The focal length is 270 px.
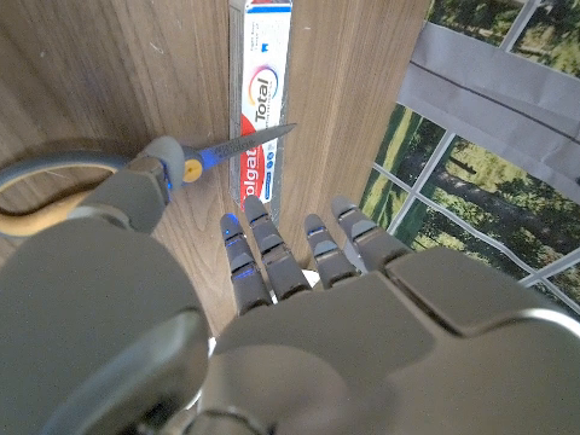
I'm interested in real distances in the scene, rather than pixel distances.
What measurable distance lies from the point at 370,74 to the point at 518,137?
0.20 meters

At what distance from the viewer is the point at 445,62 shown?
0.38 meters

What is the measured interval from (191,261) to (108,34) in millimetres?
189

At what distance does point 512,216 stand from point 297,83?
36.1 cm

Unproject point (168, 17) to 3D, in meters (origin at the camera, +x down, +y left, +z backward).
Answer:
(-0.102, 0.068, -0.145)

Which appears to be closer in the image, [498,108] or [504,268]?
[498,108]

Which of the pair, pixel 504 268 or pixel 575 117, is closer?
pixel 575 117

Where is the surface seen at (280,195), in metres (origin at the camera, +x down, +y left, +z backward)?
(-0.025, 0.013, -0.335)

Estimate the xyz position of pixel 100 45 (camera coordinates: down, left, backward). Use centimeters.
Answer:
(-7.9, 9.5, -12.7)

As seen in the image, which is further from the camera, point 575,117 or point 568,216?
point 568,216

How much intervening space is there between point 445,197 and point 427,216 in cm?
5.0

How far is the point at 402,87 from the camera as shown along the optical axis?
437 mm

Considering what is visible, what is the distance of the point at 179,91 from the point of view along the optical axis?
0.17 meters

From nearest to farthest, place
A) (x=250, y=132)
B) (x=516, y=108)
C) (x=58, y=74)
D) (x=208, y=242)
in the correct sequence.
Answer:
1. (x=58, y=74)
2. (x=250, y=132)
3. (x=208, y=242)
4. (x=516, y=108)

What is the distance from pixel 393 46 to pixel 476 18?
92mm

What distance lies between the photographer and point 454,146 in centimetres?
42.4

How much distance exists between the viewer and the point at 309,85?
0.27 meters

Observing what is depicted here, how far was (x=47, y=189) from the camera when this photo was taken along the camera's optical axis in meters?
0.14

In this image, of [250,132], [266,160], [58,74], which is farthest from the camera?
[266,160]

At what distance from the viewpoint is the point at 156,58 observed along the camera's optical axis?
15.0 cm

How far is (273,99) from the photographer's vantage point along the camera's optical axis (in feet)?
0.63

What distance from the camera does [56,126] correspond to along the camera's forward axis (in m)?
0.13

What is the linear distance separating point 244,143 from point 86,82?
0.320 ft
